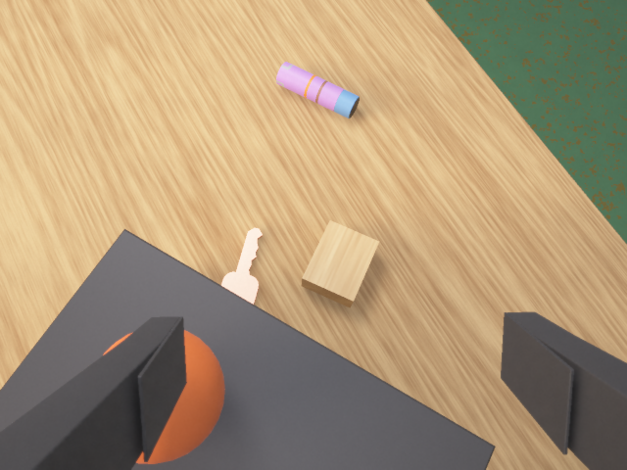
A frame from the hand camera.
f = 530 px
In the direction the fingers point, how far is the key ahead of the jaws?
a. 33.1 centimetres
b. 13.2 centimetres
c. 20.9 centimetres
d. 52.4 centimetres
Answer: b
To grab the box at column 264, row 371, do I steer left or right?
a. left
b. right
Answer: a
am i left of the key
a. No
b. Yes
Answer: a
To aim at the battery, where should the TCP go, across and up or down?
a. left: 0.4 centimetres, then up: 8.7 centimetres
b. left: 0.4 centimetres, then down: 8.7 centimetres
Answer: a
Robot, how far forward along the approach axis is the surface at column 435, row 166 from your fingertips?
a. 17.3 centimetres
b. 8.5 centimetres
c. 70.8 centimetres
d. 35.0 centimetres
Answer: a
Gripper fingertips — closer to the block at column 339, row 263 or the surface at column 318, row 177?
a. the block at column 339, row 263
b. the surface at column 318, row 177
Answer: a
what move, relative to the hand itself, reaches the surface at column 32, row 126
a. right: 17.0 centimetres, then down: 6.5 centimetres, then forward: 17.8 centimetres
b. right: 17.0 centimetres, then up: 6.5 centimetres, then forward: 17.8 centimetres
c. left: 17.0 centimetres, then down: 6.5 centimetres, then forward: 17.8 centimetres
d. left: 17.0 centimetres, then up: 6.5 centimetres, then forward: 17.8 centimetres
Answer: d
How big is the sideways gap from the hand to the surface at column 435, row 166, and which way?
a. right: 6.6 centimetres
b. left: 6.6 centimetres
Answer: a
